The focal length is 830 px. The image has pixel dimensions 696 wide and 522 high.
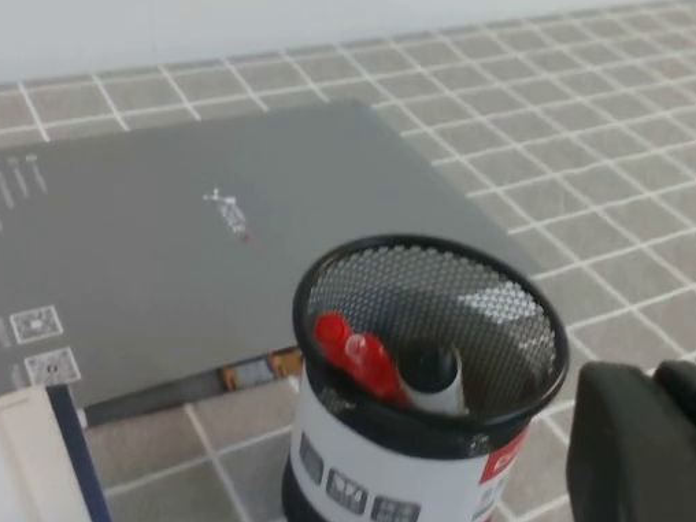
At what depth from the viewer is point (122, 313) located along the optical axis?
38.6cm

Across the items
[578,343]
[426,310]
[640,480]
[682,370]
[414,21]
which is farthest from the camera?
[414,21]

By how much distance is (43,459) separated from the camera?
0.269 metres

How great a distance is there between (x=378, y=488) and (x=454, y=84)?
1.350ft

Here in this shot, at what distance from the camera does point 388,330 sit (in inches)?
12.74

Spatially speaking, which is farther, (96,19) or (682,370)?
(96,19)

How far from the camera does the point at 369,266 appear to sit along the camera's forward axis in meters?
0.302

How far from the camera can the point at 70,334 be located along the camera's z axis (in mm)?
372

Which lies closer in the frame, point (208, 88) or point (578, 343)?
point (578, 343)

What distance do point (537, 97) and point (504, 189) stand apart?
0.134 metres

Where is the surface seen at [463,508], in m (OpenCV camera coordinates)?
(0.038, 0.081, 0.275)

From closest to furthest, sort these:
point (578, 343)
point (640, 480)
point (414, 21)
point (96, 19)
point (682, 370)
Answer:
point (640, 480)
point (682, 370)
point (578, 343)
point (96, 19)
point (414, 21)

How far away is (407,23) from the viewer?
0.678 metres

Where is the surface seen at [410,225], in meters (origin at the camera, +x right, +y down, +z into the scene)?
(0.035, -0.020, 0.470)

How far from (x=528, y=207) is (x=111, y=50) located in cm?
30.2

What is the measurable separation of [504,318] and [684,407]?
0.645ft

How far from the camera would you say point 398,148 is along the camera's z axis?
1.749ft

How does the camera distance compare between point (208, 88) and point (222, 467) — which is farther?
point (208, 88)

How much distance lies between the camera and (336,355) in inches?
9.65

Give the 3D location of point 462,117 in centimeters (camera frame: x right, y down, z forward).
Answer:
(8.0, -10.1, 58.0)

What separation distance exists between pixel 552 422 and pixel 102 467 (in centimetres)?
19.3

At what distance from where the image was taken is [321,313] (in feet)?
0.929

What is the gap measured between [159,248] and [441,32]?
36.5cm
